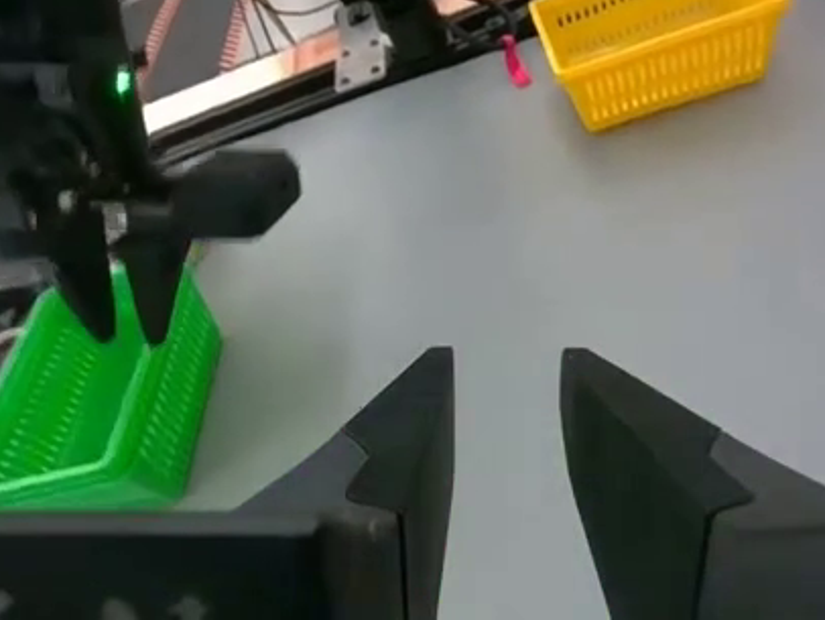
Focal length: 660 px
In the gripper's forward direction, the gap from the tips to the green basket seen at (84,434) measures 27.4 cm.
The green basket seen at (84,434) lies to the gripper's left.
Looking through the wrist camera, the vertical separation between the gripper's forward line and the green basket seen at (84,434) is 20.3 cm down.
